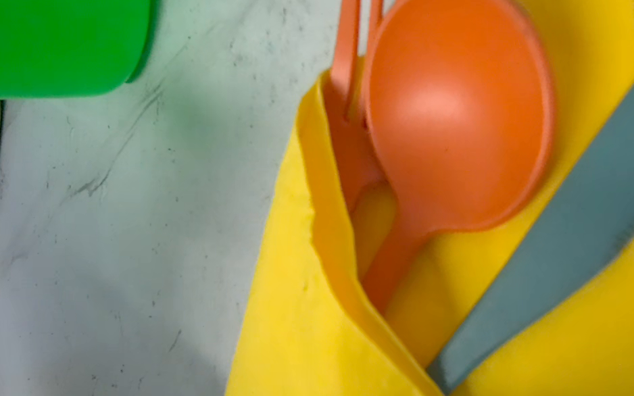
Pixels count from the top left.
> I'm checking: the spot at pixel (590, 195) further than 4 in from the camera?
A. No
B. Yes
A
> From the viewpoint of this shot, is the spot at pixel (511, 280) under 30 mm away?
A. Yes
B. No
B
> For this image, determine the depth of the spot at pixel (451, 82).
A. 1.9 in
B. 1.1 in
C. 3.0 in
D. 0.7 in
C
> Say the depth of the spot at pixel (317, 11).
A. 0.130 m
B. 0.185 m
A
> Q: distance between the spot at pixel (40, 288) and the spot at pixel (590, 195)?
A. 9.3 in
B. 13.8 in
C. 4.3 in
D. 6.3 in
B
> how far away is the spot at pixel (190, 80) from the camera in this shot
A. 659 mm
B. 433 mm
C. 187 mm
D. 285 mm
C
